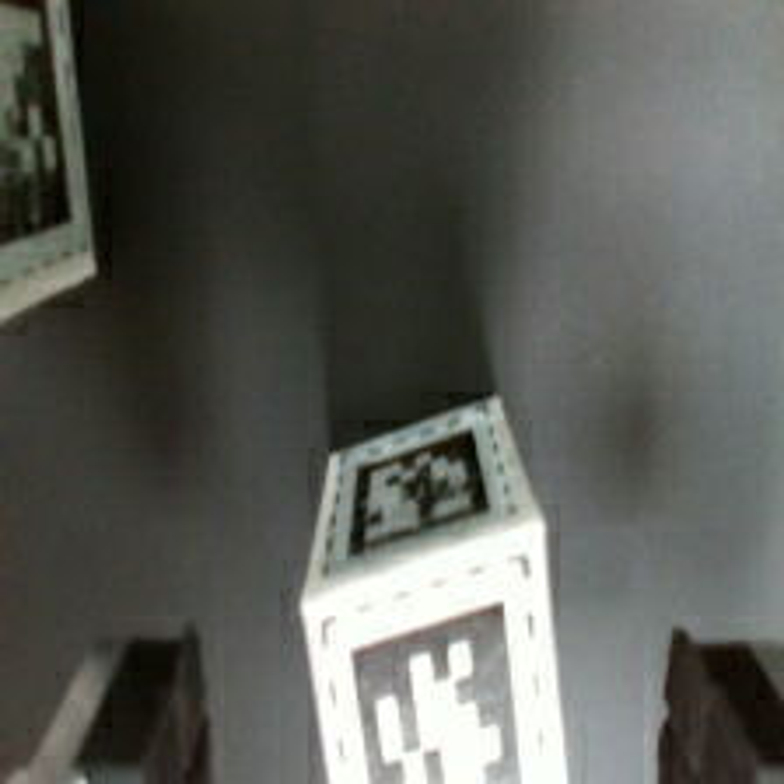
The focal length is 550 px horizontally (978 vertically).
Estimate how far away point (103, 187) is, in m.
0.092
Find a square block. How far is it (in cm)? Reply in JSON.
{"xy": [428, 617], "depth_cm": 7.0}
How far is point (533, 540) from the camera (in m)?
0.068
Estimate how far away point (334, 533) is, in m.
0.080
